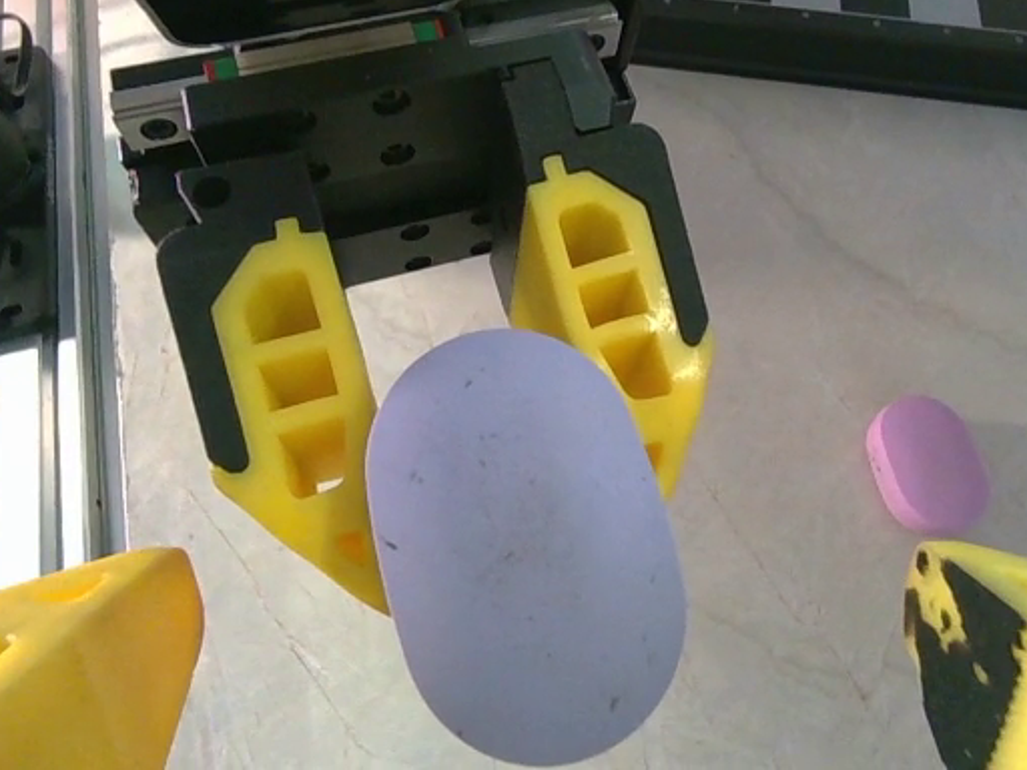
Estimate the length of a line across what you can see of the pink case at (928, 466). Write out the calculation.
Actual span: about 4.6 cm
Edge pixels: (876, 487), (977, 448)
Span in the image = sqrt((977 - 876)^2 + (487 - 448)^2) = 108 px
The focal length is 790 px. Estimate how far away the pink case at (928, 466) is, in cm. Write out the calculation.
Distance = focal length * actual span / span in the image = 790 * 4.6 / 108 = 33.6 cm
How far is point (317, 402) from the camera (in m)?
0.120
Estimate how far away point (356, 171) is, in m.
0.149
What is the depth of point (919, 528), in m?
0.334
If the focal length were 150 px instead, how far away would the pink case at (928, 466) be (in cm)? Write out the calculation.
Distance = focal length * actual span / span in the image = 150 * 4.6 / 108 = 6.4 cm
